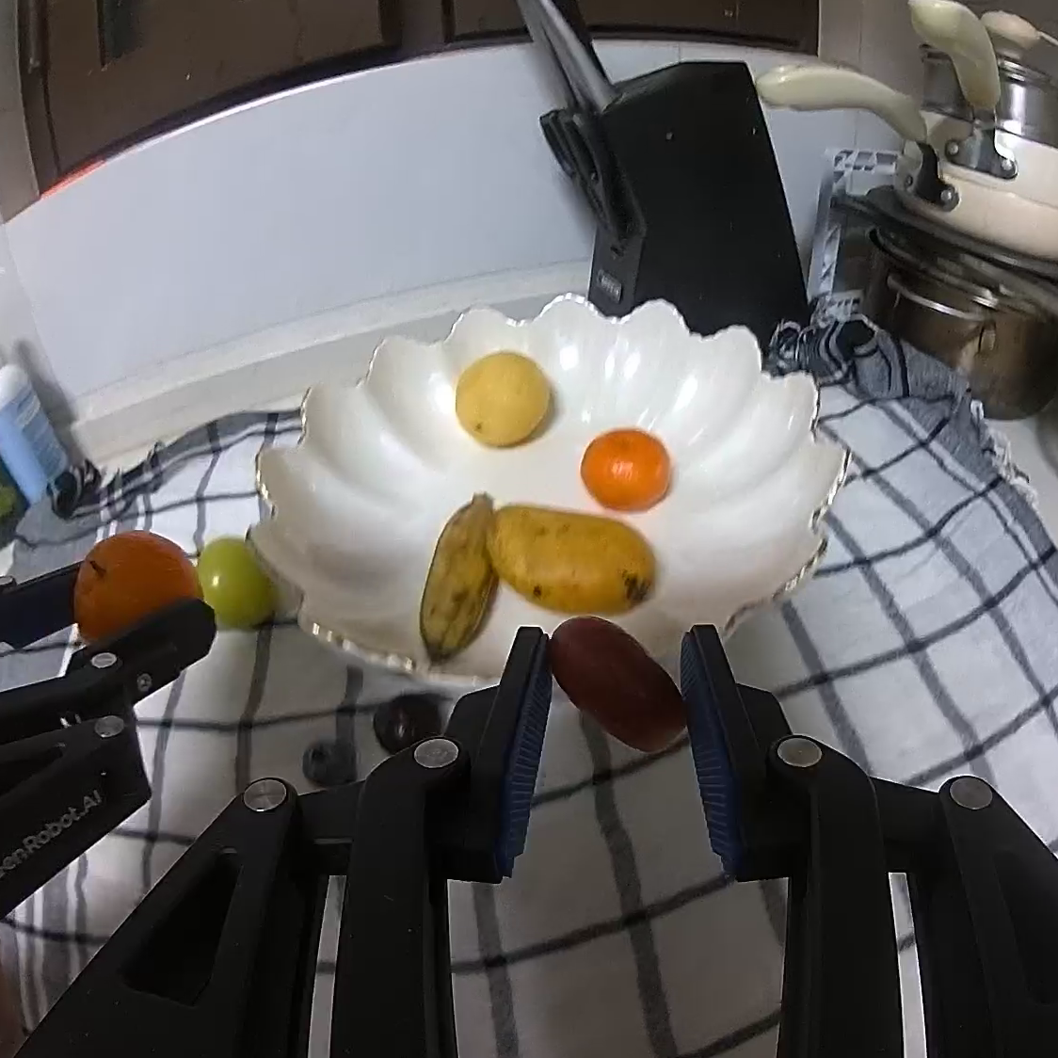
- the black knife block depth (from camera): 13.1 in
- farther item, the dark plum vs the small tangerine: the small tangerine
- which farther the yellow round fruit at (504, 397) or the mango: the yellow round fruit
- range to the dark red oval fruit at (621, 682): 4.4 in
- the small banana depth (from camera): 9.7 in
